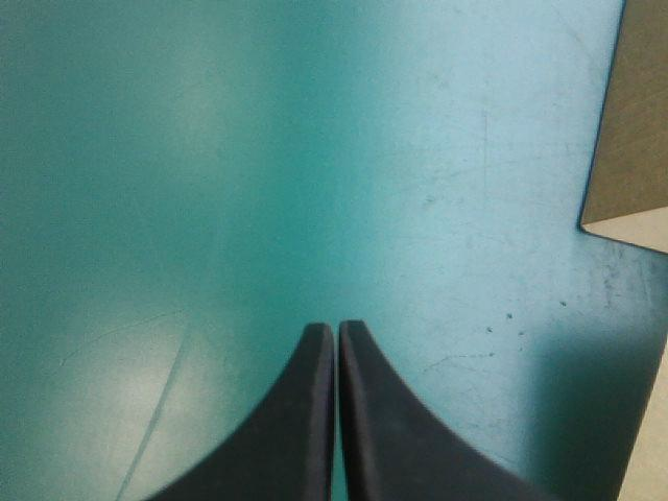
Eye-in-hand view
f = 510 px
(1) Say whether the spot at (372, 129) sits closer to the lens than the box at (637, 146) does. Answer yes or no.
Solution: No.
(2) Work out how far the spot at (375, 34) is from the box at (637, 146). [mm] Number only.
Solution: 172
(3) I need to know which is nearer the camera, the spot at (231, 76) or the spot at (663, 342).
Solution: spot at (663, 342)
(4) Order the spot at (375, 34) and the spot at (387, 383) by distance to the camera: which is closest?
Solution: spot at (387, 383)
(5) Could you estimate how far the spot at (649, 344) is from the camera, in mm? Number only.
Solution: 279
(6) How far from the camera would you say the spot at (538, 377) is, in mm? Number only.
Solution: 279
